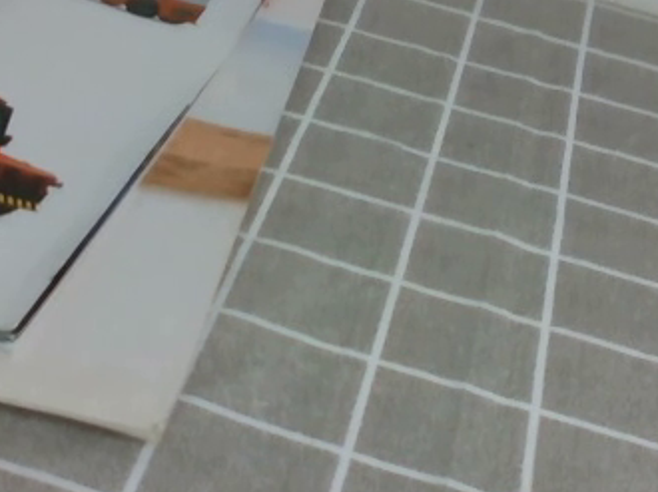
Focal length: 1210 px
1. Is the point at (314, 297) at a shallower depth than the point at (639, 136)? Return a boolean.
true
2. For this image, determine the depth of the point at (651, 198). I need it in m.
I'd estimate 0.446 m.
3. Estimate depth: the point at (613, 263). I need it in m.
Roughly 0.410 m.
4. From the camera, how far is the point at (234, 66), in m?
It's roughly 0.451 m from the lens.
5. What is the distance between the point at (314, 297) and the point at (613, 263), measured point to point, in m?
Roughly 0.111 m in a straight line.
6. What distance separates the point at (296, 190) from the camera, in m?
Around 0.403 m.
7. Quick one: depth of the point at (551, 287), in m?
0.393 m.
